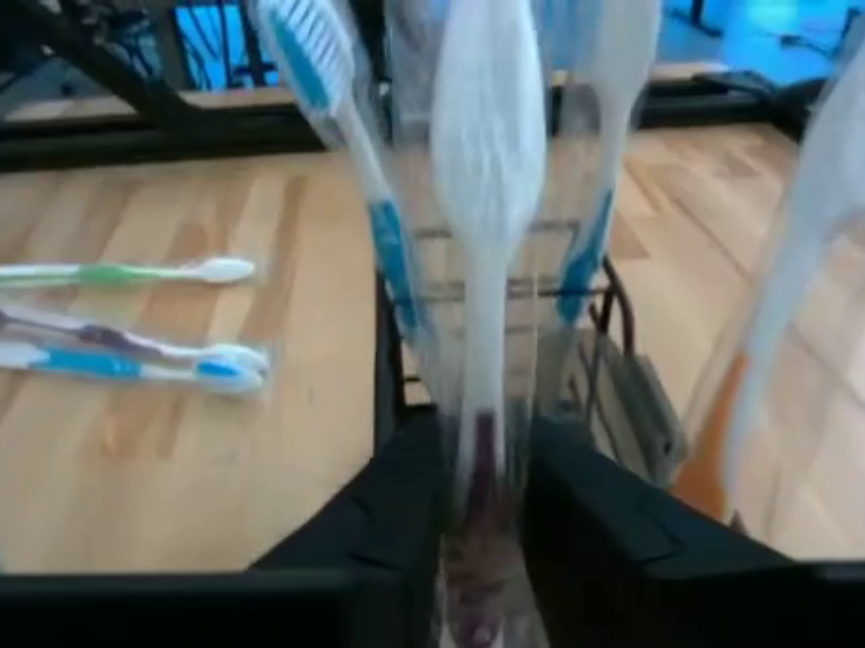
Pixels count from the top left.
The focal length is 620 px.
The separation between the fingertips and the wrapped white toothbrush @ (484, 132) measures 5.2 cm.
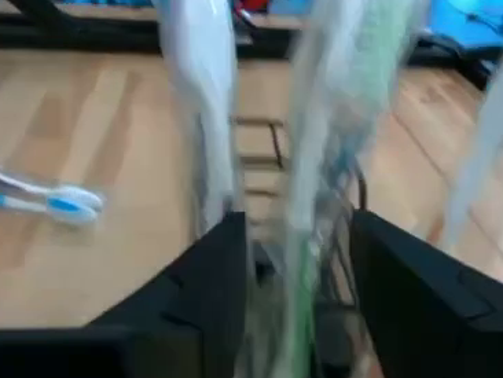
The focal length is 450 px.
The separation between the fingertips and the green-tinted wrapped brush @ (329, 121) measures 2.8 cm.
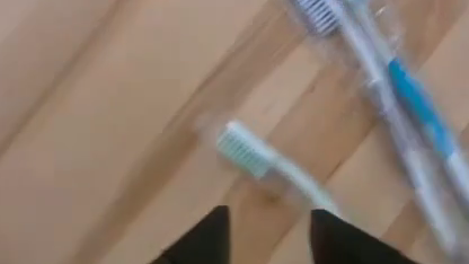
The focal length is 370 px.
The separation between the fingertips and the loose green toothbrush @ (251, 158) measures 11.0 cm.
